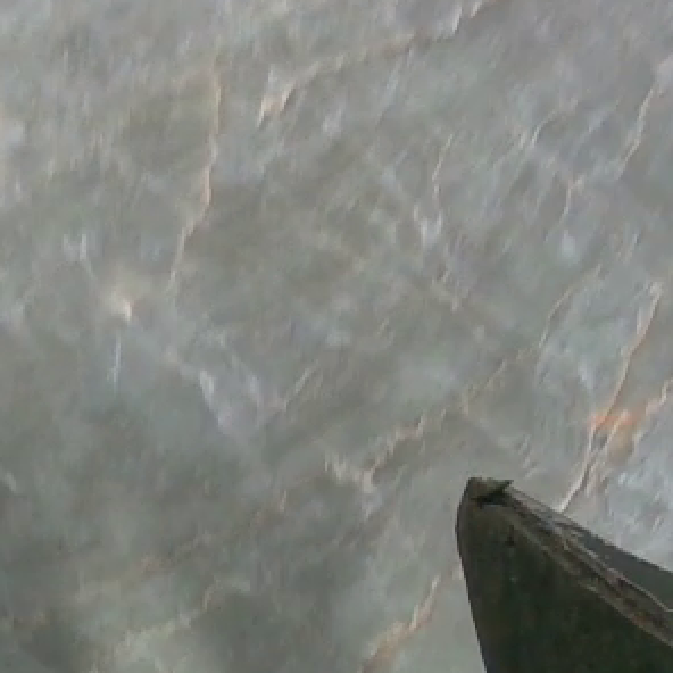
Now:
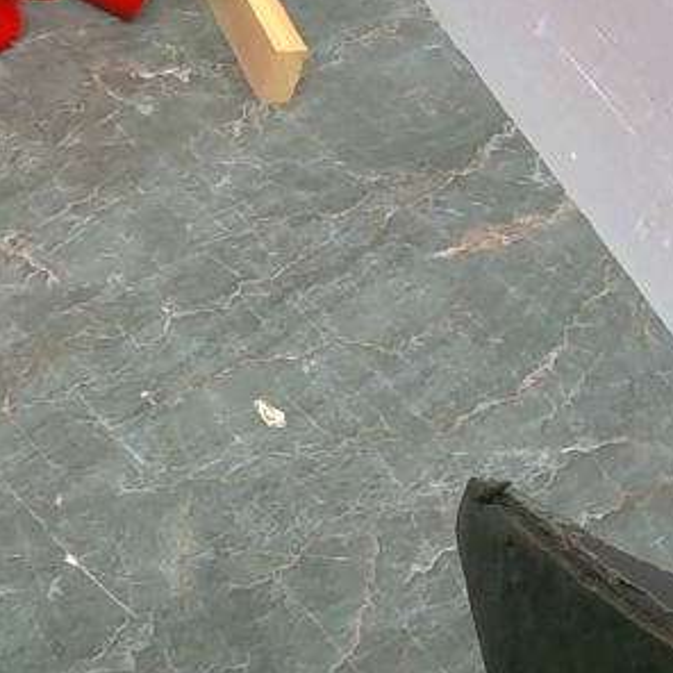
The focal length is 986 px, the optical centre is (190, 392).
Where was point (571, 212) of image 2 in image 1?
out of view
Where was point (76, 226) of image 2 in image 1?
out of view
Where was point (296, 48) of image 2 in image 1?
out of view
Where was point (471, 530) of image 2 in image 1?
on the gripper
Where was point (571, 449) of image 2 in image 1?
out of view
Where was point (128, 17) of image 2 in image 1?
out of view
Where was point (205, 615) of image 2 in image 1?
[27, 204]
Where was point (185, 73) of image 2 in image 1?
out of view
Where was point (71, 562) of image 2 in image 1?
out of view
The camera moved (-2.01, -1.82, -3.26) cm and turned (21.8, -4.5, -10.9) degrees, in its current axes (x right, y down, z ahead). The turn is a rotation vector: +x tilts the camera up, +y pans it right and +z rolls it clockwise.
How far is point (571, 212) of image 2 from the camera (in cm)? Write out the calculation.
In image 1: out of view, so can't triangulate
Estimated depth ≈ 35.0 cm
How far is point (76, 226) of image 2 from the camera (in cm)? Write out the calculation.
In image 1: out of view, so can't triangulate
Estimated depth ≈ 30.0 cm
